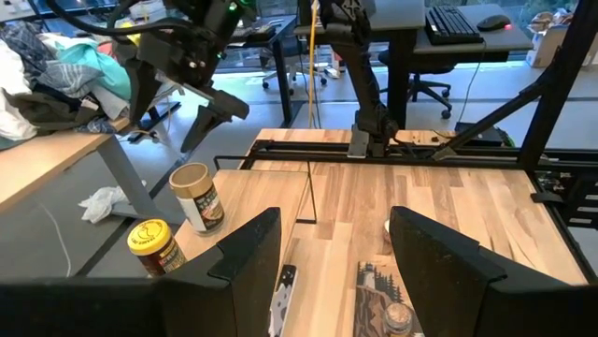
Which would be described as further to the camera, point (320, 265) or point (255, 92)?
point (255, 92)

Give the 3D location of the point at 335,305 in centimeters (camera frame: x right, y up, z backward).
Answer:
(6.0, -23.6, -53.0)

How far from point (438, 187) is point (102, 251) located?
1690 mm

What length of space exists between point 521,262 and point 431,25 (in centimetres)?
83.7

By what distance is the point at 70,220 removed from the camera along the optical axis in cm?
182.6

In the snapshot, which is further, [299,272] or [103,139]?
[103,139]

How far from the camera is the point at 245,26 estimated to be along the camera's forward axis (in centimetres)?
202.3

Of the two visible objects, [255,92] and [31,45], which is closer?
[31,45]

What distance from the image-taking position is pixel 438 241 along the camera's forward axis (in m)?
0.075

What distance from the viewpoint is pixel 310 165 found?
2.838ft

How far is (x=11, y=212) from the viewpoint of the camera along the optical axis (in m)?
1.941

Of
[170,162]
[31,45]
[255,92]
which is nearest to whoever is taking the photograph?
[31,45]

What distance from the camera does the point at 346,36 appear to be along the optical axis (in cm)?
55.5

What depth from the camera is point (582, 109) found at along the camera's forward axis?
7.293 feet

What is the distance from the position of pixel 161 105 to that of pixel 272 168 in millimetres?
2590

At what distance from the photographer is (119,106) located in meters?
1.110

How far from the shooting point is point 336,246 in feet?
2.071

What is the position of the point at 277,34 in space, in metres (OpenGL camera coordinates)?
(-0.152, 0.878, -1.931)

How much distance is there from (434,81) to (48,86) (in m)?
2.634

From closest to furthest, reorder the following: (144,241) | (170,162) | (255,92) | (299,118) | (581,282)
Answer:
1. (144,241)
2. (581,282)
3. (170,162)
4. (299,118)
5. (255,92)

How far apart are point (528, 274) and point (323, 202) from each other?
68.4 cm

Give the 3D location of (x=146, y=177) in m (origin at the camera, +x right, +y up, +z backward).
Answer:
(-1.097, -0.042, -2.124)

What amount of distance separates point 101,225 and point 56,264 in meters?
0.285
